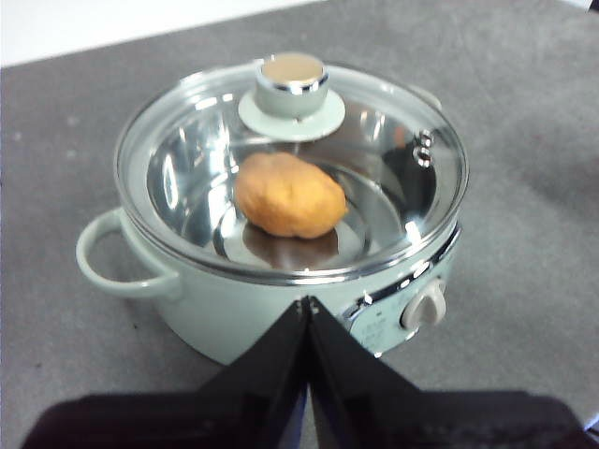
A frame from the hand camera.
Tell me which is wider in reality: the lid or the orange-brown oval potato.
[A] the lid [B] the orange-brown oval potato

[A]

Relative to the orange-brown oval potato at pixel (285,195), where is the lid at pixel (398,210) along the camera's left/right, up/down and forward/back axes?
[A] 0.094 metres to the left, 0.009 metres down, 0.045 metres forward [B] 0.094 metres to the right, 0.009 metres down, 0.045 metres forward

[B]

